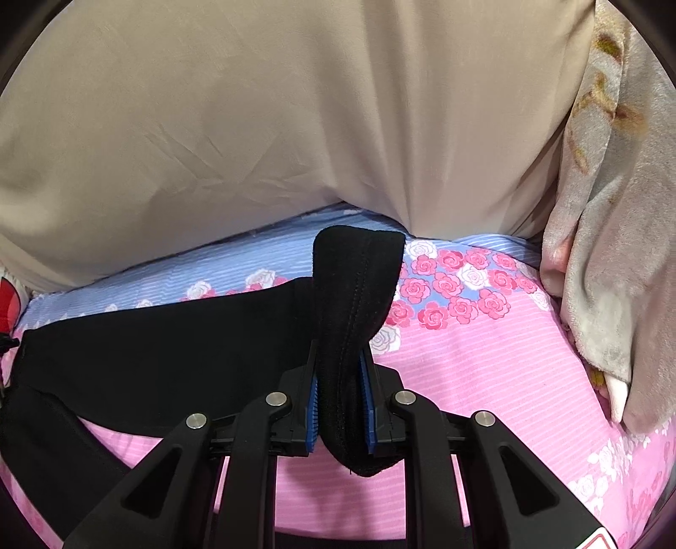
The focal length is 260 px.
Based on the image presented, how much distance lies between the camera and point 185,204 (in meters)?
0.235

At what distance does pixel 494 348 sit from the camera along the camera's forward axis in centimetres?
20.1

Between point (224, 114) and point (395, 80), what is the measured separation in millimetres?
149

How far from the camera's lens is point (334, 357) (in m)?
0.097

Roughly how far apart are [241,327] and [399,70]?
0.273 metres

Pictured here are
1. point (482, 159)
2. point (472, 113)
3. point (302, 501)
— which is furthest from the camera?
point (482, 159)

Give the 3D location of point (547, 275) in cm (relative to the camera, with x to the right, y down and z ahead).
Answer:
(25.0, -1.0, 23.6)

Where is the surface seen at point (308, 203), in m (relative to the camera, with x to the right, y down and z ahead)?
(-0.034, -0.095, 0.294)

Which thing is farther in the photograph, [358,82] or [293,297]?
[293,297]

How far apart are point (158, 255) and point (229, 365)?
0.226 meters

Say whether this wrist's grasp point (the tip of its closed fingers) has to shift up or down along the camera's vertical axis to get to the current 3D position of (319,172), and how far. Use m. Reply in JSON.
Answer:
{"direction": "up", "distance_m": 0.152}

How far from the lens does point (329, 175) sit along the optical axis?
25.6 centimetres

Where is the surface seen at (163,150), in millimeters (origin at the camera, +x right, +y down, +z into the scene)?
(-160, -123, 176)

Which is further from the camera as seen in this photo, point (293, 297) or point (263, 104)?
point (293, 297)

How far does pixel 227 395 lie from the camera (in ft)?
0.617

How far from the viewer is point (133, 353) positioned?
0.711ft

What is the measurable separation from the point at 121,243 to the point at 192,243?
0.351 feet

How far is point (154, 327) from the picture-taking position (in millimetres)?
241

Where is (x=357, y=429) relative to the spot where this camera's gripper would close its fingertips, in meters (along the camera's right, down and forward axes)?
(0.007, 0.019, -0.041)

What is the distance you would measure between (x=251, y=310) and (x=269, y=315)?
2.2 centimetres

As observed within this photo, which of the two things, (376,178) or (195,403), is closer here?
(195,403)

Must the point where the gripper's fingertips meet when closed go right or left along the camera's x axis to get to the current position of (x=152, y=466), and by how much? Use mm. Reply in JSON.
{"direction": "left", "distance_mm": 50}

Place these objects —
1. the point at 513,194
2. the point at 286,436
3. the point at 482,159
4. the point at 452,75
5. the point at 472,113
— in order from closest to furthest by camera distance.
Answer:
1. the point at 286,436
2. the point at 452,75
3. the point at 472,113
4. the point at 482,159
5. the point at 513,194

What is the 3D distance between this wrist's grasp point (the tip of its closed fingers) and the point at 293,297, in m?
0.135

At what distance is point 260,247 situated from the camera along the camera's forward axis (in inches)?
13.02

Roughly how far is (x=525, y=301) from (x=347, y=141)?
0.813 ft

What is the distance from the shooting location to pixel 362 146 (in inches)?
8.89
